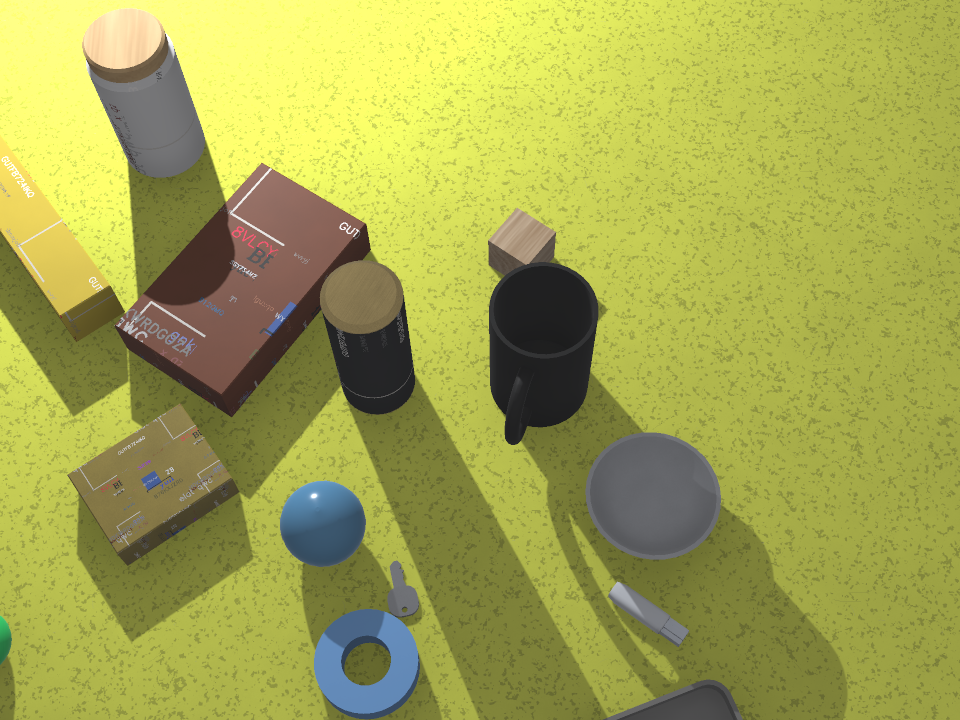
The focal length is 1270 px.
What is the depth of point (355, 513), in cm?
82.9
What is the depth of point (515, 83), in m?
1.04
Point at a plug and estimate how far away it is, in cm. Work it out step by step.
Position in the image: (647, 613)
Edge pixels: (612, 588), (683, 638)
Size in pixels = sqrt((683 - 612)^2 + (638 - 588)^2) = 87 px
Real size ≈ 5.6 cm
Distance from the camera = focal length * real size / size in pixels = 1270 * 5.6 / 87 = 81.7 cm
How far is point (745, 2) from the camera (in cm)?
107.2
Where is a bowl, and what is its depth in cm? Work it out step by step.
Position in the image: (653, 495)
Edge pixels: (592, 465), (713, 525)
Size in pixels = sqrt((713 - 592)^2 + (525 - 465)^2) = 135 px
Real size ≈ 9.0 cm
Distance from the camera = focal length * real size / size in pixels = 1270 * 9.0 / 135 = 84.7 cm
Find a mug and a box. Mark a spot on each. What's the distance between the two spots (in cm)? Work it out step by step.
Mug: pixel (540, 325), depth ≈ 90.8 cm
Box: pixel (243, 288), depth ≈ 91.2 cm
Offset in the image plane ≈ 21.5 cm
Depth offset = 91.2 - 90.8 = 0.4 cm
Straight-line distance = sqrt(offset in the image plane^2 + depth offset^2) = sqrt(21.5^2 + 0.4^2) = 21.5 cm
